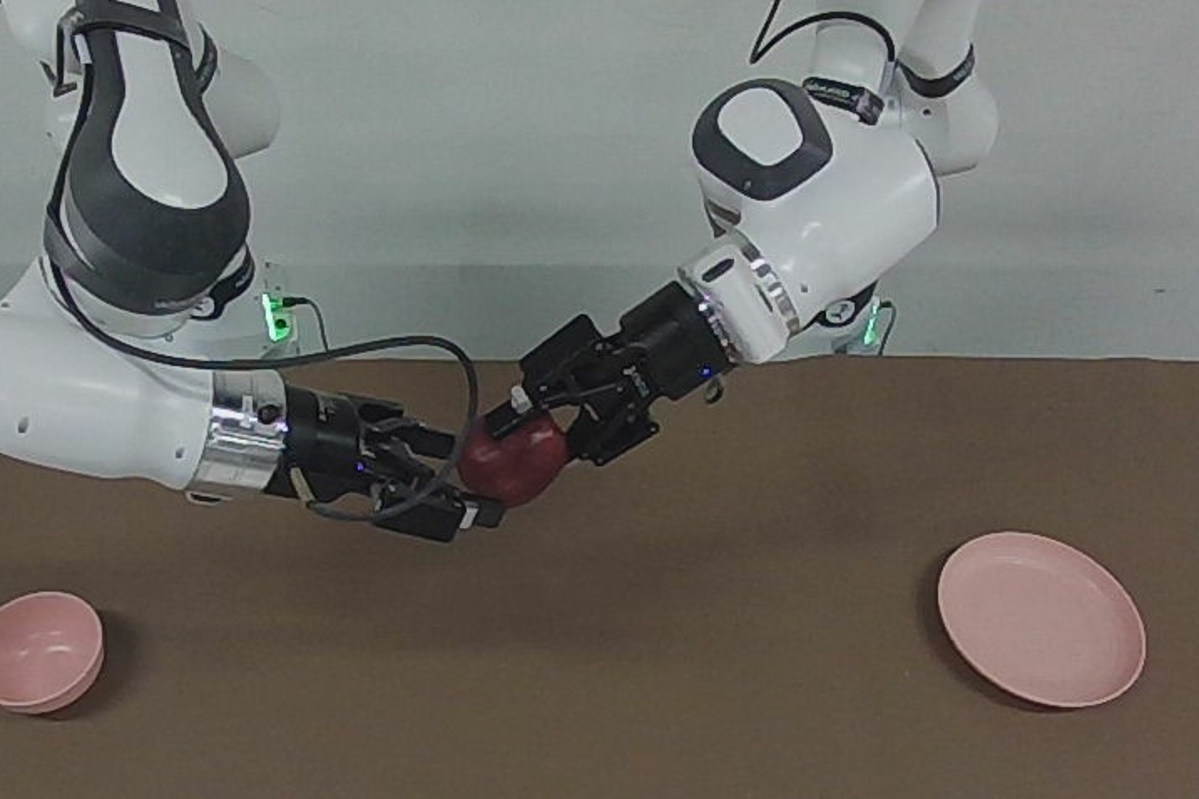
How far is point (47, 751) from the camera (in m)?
0.937
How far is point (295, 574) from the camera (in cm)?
105.4
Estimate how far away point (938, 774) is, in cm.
92.8
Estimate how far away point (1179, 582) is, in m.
1.066
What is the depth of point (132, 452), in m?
0.599
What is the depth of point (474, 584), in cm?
105.1
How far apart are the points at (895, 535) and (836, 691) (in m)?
0.206
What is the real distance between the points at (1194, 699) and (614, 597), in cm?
56.0
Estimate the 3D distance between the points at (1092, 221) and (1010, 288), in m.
0.182
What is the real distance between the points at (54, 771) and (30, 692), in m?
0.087
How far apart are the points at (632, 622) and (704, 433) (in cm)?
27.4
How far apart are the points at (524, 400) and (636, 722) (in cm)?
37.9
